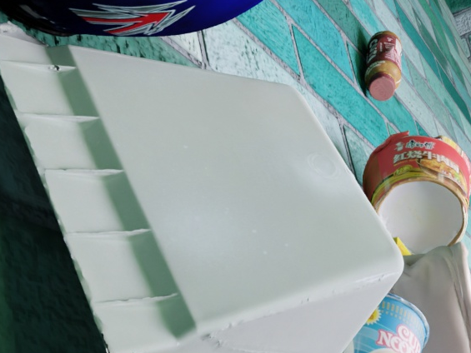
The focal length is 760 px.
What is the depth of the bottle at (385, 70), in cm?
121.6
